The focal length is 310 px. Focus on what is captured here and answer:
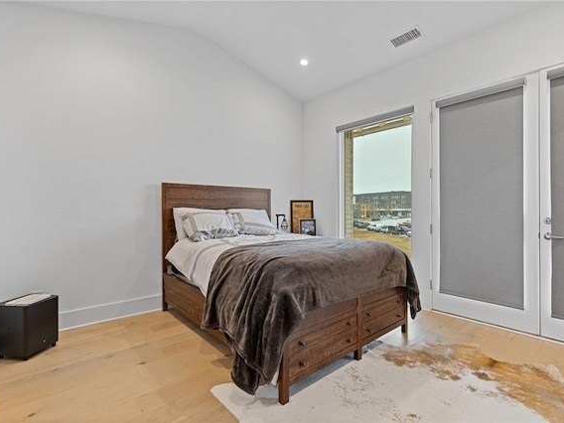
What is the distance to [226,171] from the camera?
410cm

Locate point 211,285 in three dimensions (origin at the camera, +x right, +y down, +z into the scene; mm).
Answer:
(-518, 546, 2281)

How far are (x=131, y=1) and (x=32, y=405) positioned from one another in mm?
3429

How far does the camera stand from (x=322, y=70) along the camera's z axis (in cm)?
416

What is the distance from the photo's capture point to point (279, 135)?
475cm

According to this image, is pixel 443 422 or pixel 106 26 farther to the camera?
pixel 106 26

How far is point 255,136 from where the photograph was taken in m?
4.44

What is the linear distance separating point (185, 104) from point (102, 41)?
0.99m

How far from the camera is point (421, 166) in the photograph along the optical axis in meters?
3.56

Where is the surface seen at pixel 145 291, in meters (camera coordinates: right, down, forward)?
(-1.51, 0.88, 3.40)

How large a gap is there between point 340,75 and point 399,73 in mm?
788

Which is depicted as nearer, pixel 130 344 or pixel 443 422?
pixel 443 422

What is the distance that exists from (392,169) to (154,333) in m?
3.29

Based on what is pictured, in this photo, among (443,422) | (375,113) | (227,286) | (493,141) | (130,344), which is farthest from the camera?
(375,113)

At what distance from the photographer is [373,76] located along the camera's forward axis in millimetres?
4019

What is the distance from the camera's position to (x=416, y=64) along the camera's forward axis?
11.8 feet

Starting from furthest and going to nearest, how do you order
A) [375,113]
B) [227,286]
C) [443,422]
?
1. [375,113]
2. [227,286]
3. [443,422]

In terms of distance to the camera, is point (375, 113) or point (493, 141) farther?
point (375, 113)

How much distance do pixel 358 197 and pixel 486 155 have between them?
1681 millimetres

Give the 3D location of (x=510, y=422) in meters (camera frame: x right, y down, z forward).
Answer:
(1.21, 1.11, 1.66)

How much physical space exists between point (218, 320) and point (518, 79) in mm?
3320

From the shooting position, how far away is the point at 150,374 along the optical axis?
2103mm

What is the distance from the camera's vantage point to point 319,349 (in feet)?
6.58
